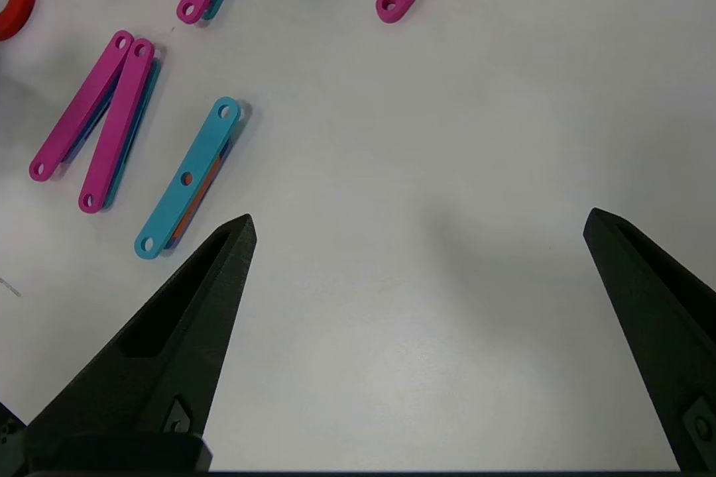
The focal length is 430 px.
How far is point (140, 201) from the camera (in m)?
0.301
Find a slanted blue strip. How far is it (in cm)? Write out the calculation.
Pixel: (217, 128)
Edges: (142, 257), (234, 100)
Apparent size = √((234 - 142)² + (257 - 100)²) = 182 px
Actual size ≈ 11.7 cm
Distance from the camera = focal length · actual size / apparent size = 430 · 11.7 / 182 = 27.6 cm
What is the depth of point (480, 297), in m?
0.230
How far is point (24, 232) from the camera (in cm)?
32.8
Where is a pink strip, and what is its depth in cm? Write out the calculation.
Pixel: (73, 121)
Edges: (35, 179), (130, 33)
Apparent size = √((130 - 35)² + (179 - 33)²) = 174 px
Actual size ≈ 12.9 cm
Distance from the camera = focal length · actual size / apparent size = 430 · 12.9 / 174 = 31.9 cm
